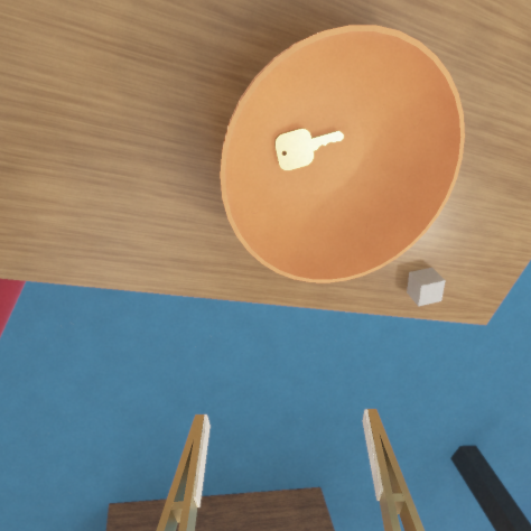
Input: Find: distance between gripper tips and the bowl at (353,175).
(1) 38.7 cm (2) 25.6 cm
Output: (2)
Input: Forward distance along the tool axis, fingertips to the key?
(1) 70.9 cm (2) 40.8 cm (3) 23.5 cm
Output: (3)
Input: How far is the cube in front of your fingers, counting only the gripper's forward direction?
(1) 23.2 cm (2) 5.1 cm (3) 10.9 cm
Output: (1)
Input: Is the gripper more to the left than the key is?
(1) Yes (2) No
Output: (1)
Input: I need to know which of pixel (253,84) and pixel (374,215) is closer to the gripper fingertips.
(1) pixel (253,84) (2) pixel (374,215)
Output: (1)
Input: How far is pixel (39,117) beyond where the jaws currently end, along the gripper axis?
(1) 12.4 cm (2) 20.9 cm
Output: (2)
